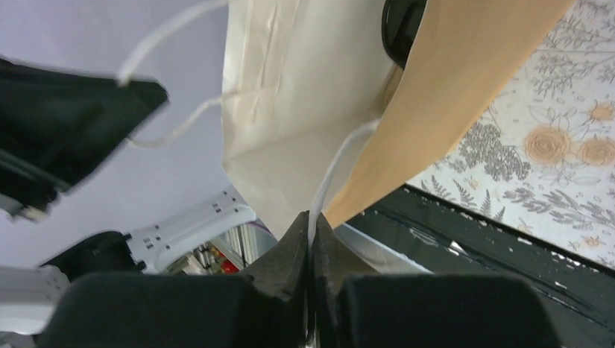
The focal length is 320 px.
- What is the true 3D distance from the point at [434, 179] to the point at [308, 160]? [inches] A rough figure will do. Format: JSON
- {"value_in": 9}
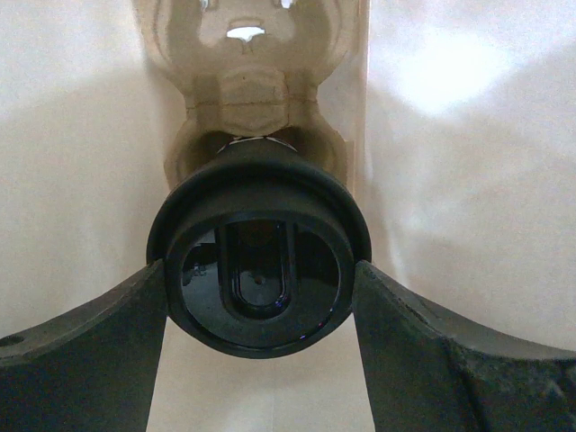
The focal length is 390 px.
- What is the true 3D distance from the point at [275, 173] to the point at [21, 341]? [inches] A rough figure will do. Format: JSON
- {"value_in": 4}
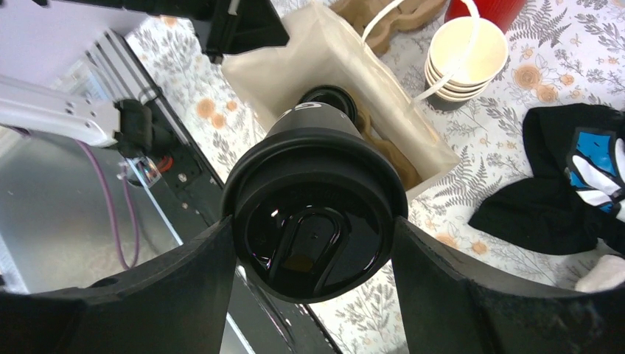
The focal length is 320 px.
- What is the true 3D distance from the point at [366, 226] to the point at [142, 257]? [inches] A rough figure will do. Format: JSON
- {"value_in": 24}
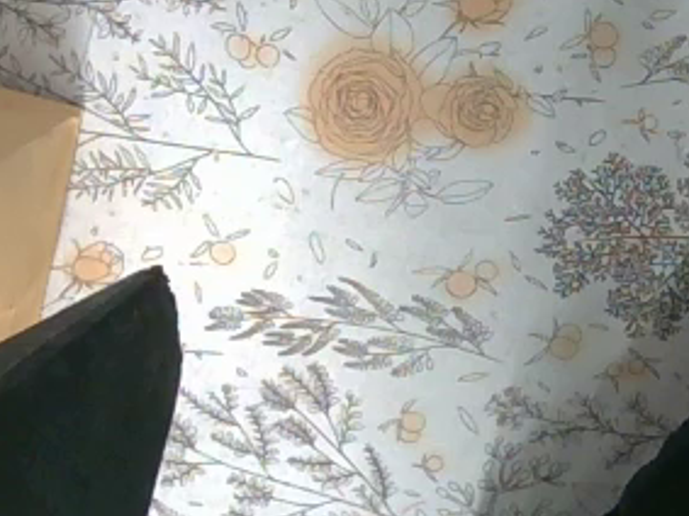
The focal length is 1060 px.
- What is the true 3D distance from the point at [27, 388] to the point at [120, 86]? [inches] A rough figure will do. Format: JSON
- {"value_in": 11}
